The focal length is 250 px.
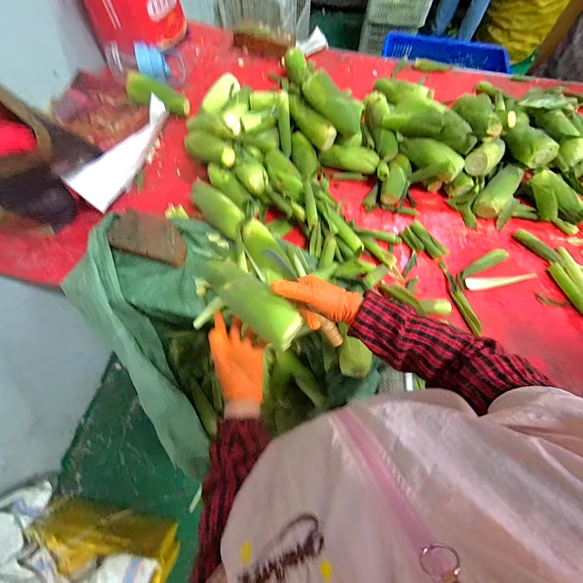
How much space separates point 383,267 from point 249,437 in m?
0.498

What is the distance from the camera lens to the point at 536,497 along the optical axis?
168 mm

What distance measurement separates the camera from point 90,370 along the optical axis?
1151mm

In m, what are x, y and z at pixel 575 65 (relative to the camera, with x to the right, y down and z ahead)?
(1.253, -0.996, 1.121)

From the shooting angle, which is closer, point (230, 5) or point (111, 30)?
point (111, 30)

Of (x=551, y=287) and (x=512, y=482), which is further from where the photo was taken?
(x=551, y=287)

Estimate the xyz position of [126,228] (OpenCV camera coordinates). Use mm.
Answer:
(-409, -155, 629)

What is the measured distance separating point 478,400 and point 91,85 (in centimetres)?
131.8

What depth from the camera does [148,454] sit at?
1221mm

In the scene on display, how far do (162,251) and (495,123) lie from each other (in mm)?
885

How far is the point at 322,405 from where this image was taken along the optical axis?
662 mm

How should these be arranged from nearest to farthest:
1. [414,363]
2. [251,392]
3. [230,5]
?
[414,363], [251,392], [230,5]

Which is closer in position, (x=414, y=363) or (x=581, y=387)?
(x=414, y=363)

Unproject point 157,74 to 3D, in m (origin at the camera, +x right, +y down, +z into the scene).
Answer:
(-0.441, -0.717, 0.839)

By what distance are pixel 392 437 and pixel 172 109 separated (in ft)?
3.426

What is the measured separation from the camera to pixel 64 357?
3.354 feet

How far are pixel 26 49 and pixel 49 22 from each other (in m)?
0.106

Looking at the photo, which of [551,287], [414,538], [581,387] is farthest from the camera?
[551,287]

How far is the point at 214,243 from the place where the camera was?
68.1cm

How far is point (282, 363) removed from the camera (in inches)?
29.90

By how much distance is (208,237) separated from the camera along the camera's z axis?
0.683m

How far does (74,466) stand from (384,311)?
152.2 cm

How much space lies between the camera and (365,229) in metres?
0.694
